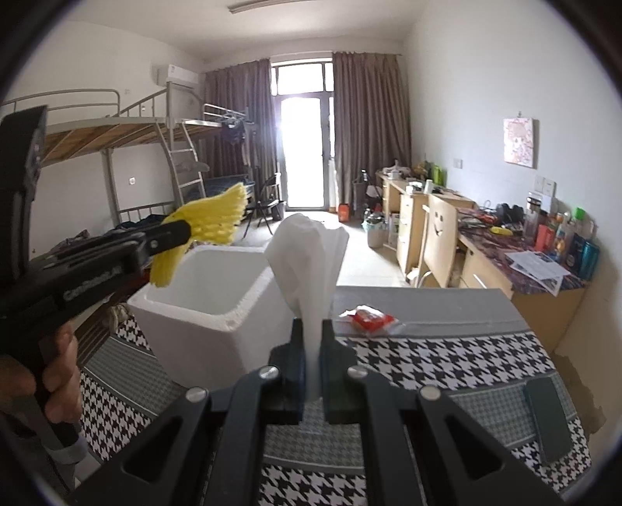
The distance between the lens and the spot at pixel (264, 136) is 3.34 metres.
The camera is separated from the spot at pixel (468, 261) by 0.84 metres.
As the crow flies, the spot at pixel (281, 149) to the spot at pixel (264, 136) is 0.37 metres.
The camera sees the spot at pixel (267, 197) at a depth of 3.30 metres.
